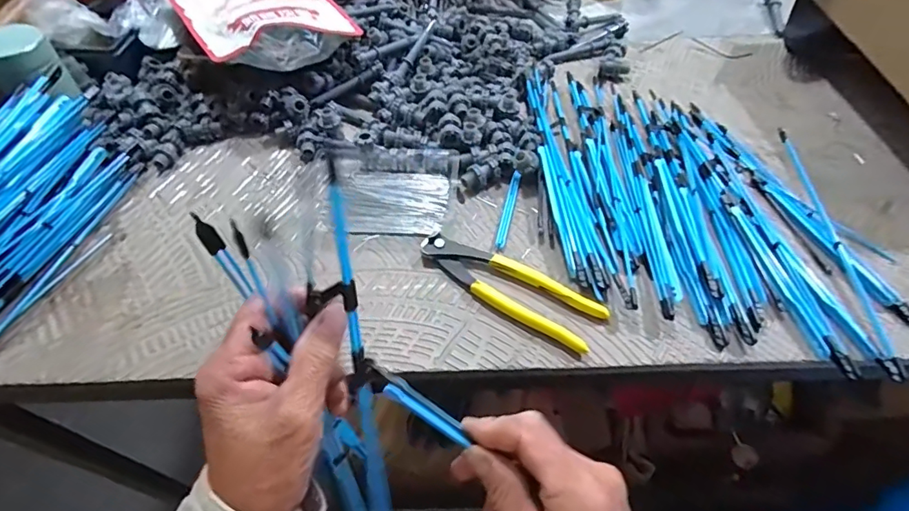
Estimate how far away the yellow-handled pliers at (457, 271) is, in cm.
41.5
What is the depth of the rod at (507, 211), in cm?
47.8
